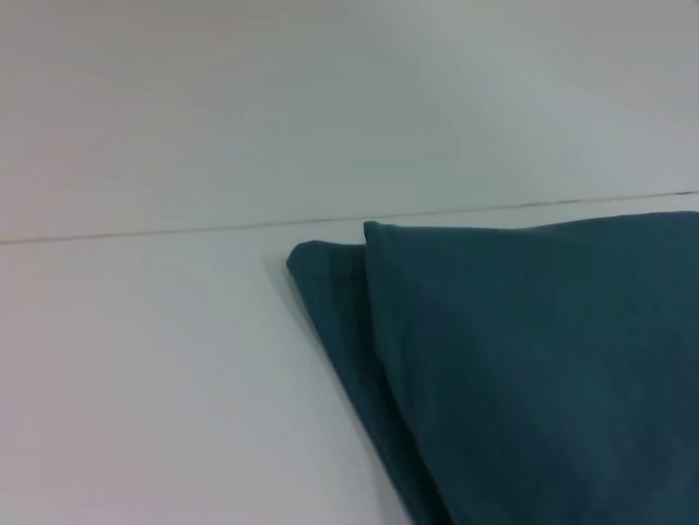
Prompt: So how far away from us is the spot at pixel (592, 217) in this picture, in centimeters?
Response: 42.8 centimeters

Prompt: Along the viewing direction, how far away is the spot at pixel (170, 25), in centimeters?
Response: 52.7 centimeters

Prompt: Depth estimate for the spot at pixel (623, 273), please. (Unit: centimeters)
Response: 37.3 centimeters

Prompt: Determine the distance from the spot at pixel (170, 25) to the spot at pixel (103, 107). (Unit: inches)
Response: 5.8 inches

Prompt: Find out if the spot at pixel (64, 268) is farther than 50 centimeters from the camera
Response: Nope

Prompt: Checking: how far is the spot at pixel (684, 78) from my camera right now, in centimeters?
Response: 68.4 centimeters

